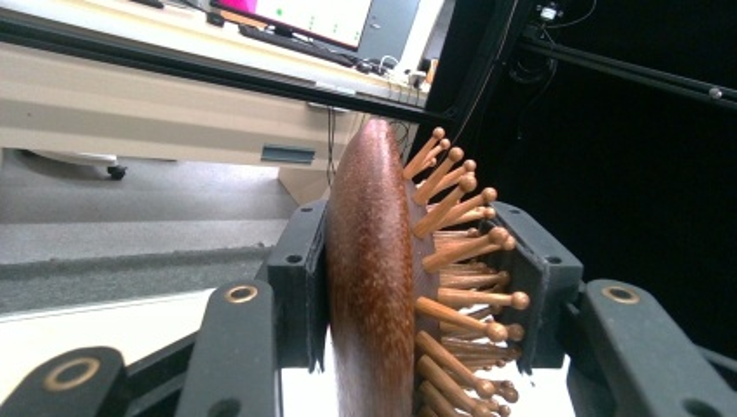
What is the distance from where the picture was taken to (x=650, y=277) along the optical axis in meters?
1.028

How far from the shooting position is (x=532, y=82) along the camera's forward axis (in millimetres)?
1280

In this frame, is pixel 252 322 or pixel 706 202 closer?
pixel 252 322

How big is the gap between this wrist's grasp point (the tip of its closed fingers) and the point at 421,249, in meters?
0.021

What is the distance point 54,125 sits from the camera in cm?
103.9

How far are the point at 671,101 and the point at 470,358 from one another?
1.204 m

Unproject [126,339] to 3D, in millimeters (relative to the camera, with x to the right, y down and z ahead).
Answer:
(-208, 112, 319)

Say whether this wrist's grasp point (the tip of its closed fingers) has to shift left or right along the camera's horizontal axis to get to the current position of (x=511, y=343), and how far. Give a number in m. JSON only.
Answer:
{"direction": "right", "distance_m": 0.023}

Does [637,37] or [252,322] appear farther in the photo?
[637,37]

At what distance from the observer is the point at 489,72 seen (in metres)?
1.236

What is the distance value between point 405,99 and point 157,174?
46.68 inches

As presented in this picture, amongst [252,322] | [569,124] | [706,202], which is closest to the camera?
[252,322]

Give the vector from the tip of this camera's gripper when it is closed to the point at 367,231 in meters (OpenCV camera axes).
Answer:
(-0.010, -0.003, -0.038)

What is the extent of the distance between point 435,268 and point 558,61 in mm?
1377

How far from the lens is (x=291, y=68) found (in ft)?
4.084

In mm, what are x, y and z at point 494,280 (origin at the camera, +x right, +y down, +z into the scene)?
(30, 18, 91)

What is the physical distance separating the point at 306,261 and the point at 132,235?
1515mm

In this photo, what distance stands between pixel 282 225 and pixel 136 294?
2.276 ft

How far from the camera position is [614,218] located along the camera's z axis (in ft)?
3.617

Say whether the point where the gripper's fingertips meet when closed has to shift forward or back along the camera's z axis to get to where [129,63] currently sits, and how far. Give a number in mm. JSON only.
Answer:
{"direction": "forward", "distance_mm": 661}

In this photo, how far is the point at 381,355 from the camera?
0.225 ft

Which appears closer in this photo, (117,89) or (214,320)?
(214,320)

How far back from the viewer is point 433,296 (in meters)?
0.088

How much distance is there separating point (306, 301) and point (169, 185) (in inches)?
72.90

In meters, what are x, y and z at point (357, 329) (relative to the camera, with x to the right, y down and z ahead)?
(-0.002, 0.023, 0.072)

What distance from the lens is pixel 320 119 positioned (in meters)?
1.424

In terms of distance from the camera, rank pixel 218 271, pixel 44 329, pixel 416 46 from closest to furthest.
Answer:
pixel 44 329, pixel 218 271, pixel 416 46
